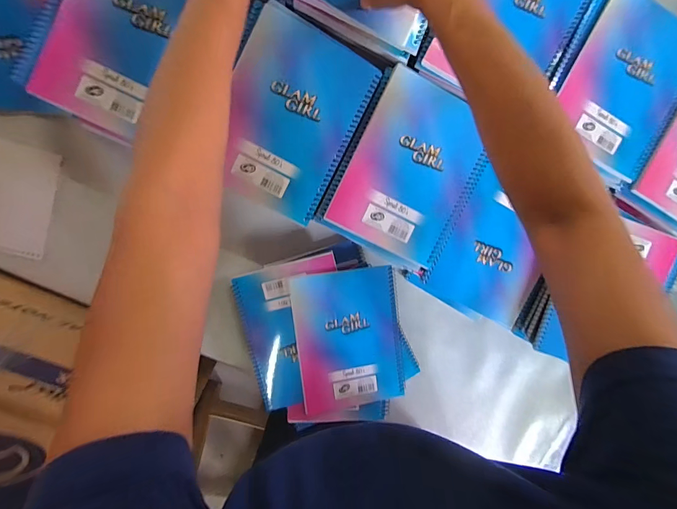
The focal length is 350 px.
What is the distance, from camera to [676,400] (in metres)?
0.191

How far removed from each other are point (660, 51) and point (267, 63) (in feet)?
1.596

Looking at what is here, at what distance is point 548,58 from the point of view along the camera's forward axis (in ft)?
1.397

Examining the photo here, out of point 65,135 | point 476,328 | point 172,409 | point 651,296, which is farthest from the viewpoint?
point 476,328

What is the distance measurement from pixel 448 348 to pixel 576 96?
0.394 meters

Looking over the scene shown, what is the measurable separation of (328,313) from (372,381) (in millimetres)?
123

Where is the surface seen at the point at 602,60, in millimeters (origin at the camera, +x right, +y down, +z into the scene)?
(330, -243, 439)

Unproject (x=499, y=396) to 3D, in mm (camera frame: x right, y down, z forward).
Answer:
(274, 241, 597)

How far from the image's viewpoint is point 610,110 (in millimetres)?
450

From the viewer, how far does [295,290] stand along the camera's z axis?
0.485 m

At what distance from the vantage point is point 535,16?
16.49 inches

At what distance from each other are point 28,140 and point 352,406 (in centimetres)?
57.0

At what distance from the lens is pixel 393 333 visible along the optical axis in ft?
1.683

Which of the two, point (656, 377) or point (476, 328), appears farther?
point (476, 328)

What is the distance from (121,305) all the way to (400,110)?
35.6cm

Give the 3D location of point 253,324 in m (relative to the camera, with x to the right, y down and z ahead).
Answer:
(-0.120, 0.099, 0.495)

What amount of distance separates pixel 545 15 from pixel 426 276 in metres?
0.343

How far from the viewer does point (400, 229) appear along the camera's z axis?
428mm

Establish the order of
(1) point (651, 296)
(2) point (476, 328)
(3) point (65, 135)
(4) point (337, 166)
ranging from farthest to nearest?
(2) point (476, 328) > (3) point (65, 135) > (4) point (337, 166) > (1) point (651, 296)

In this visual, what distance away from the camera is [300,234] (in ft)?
1.733

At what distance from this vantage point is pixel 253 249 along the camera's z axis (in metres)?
0.515

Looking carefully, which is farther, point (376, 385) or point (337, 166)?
point (376, 385)

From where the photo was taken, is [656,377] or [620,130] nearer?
[656,377]
